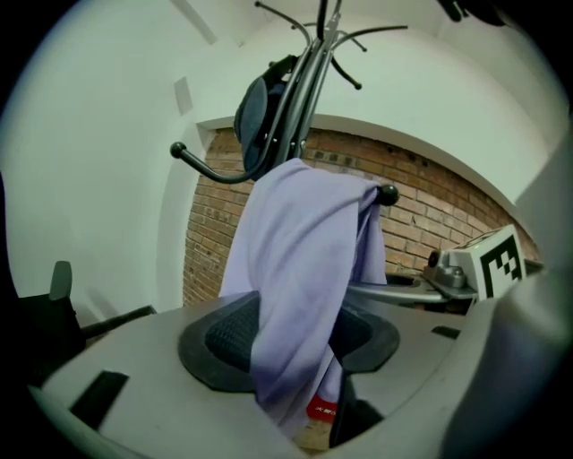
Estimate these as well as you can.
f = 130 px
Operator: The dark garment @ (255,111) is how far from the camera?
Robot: about 0.131 metres
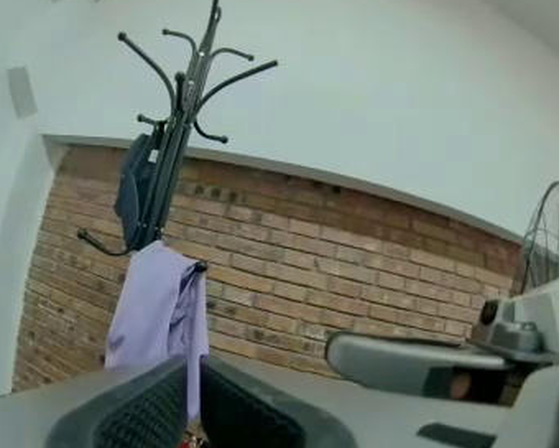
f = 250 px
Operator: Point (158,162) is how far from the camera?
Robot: about 0.460 metres
